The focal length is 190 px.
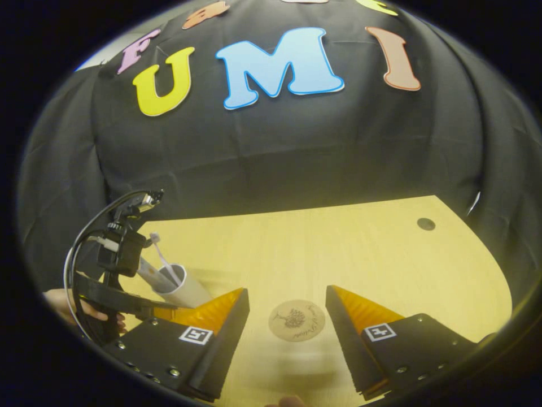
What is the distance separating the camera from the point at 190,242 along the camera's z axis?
0.495 m

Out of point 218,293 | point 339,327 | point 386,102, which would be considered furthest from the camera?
point 386,102

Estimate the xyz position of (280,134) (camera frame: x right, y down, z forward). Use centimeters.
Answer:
(2.4, -22.8, 49.5)

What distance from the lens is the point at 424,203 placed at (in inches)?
16.71

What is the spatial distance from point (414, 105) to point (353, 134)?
24.2cm

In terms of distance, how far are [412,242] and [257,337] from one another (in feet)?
1.302

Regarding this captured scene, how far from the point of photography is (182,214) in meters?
0.724

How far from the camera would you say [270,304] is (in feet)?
0.923

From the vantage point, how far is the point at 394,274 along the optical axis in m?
0.269

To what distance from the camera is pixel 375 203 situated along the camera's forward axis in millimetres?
491

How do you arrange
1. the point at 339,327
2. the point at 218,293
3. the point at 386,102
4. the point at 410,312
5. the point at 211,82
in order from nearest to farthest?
the point at 339,327, the point at 410,312, the point at 218,293, the point at 386,102, the point at 211,82

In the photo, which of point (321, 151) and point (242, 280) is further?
point (321, 151)

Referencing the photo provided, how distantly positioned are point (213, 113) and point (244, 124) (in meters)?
0.122

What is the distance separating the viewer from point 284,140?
1.643 ft

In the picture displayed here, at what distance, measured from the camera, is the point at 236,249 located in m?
0.442

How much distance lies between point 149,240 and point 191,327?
0.609m

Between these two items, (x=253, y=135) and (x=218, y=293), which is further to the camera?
(x=253, y=135)

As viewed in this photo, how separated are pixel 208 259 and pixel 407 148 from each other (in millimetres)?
667

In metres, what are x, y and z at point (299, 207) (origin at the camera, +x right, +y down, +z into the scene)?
(0.095, 0.014, 0.603)

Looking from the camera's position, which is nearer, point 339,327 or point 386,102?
point 339,327

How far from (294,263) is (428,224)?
377 mm

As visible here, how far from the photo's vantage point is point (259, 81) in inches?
16.60

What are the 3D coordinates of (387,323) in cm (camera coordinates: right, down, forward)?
(6.1, 7.4, 6.2)
